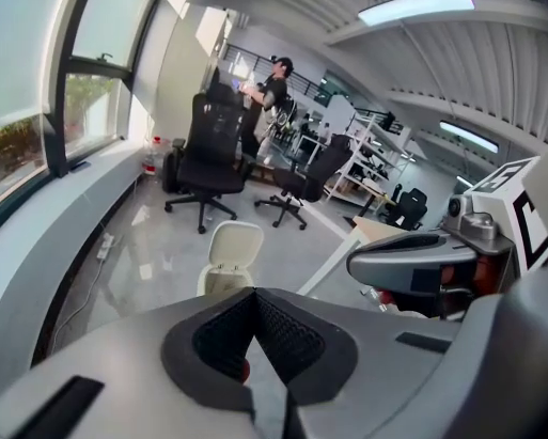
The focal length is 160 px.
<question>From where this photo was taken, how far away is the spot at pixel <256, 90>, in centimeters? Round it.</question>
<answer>143cm</answer>
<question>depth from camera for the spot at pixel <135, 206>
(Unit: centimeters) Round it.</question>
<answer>106cm</answer>
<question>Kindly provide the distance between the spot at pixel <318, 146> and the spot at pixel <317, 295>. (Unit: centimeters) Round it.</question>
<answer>420cm</answer>
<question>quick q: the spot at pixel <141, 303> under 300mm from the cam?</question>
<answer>nope</answer>
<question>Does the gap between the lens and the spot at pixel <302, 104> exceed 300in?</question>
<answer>nope</answer>
